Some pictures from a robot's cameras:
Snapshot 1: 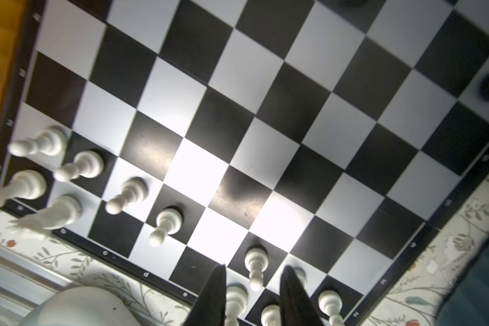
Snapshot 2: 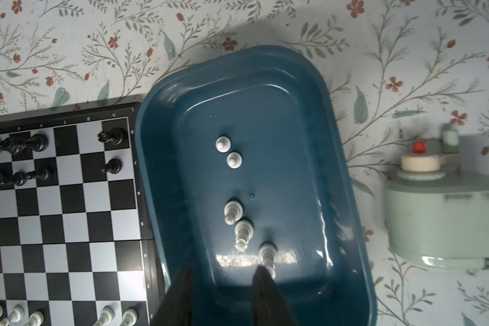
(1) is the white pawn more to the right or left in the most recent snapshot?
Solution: Left
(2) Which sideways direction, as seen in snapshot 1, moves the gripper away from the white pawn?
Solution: Right
